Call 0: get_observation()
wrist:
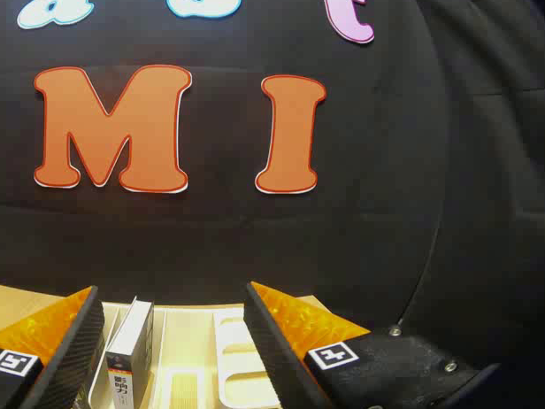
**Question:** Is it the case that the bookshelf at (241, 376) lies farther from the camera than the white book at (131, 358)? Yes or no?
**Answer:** yes

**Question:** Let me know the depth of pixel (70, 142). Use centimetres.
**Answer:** 51.0 centimetres

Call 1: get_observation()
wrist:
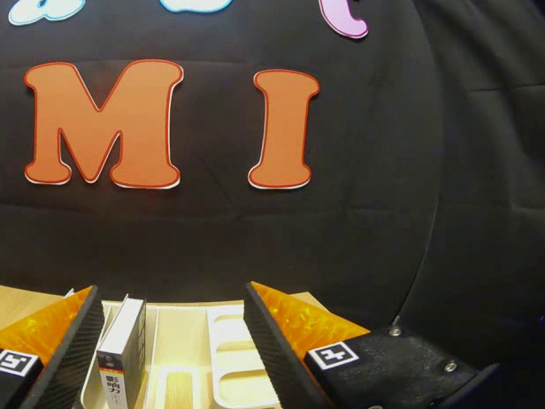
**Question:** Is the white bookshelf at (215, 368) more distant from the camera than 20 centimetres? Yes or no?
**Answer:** yes

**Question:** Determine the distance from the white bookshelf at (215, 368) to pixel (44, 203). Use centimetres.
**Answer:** 57.9 centimetres

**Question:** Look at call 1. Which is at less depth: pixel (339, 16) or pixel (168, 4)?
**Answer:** pixel (168, 4)

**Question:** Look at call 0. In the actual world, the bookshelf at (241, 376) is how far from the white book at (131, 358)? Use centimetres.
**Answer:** 17.6 centimetres

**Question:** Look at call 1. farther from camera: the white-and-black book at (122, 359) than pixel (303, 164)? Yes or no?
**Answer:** no

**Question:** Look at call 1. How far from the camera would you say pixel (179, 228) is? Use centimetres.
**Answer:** 65.9 centimetres

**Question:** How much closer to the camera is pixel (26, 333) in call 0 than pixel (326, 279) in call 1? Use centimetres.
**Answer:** 80.7 centimetres

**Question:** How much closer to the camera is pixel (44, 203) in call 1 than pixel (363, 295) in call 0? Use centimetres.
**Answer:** 42.7 centimetres

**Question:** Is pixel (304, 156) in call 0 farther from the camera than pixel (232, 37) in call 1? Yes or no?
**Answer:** yes

